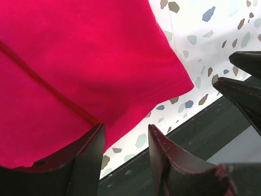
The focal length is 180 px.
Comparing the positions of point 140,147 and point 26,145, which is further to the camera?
point 140,147

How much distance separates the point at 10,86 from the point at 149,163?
184 mm

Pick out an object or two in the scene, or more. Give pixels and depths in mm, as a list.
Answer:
- red t-shirt [78, 55]: 135 mm

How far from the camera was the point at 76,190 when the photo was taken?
0.073 metres

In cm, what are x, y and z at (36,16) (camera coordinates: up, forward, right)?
(5.2, 11.4, -6.0)

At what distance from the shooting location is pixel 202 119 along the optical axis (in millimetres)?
252

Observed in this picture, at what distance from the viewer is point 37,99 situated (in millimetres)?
135

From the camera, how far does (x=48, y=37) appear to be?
121 mm

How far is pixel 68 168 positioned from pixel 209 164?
5.3 cm

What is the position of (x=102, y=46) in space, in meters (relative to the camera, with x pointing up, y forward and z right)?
(0.041, 0.140, -0.022)

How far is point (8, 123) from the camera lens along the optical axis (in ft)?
0.437

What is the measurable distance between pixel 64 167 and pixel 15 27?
0.316 ft

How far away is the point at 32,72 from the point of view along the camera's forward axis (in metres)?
0.126

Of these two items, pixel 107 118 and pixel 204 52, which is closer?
pixel 107 118

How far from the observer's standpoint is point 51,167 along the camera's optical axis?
0.064 m

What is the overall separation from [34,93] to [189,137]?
0.208 metres

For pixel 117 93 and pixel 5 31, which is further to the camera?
pixel 117 93

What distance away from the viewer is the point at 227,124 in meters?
0.287
